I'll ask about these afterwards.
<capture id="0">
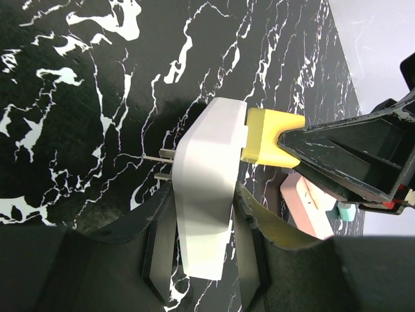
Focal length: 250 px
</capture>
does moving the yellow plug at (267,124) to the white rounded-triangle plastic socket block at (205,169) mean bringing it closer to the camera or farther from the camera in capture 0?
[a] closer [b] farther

a

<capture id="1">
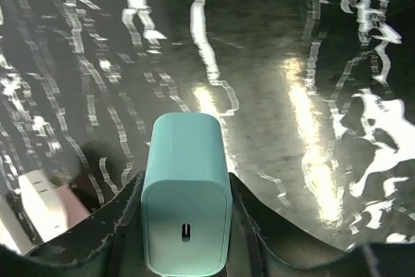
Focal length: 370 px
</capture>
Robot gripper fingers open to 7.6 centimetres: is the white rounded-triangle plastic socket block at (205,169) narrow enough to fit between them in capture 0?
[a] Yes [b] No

a

